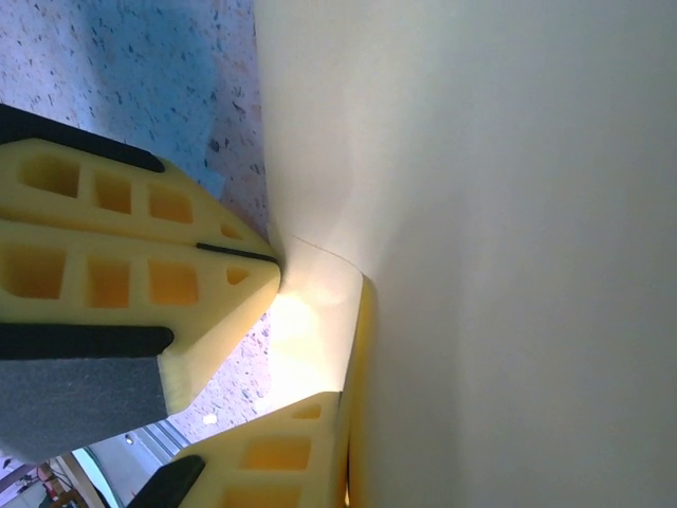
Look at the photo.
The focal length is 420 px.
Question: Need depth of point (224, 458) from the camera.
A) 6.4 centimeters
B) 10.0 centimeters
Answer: A)

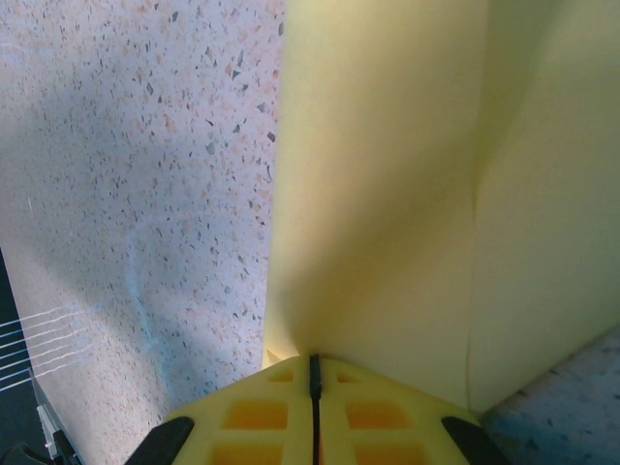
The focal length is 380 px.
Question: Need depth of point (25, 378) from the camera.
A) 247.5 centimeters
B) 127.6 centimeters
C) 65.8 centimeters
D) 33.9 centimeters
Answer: C)

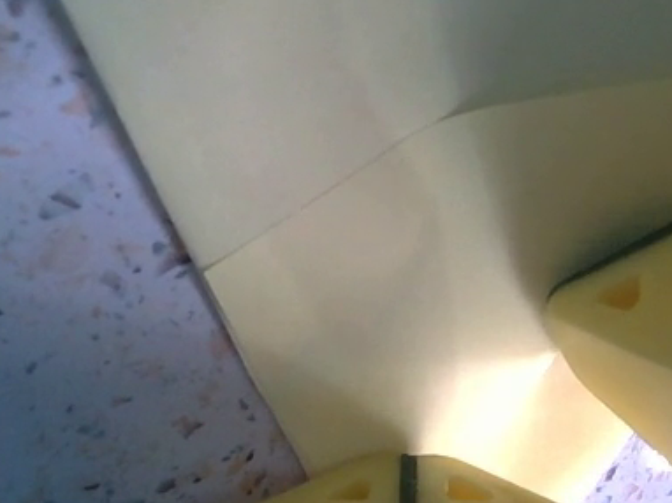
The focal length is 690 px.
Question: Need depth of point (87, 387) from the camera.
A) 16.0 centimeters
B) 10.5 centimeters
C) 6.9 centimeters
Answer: C)

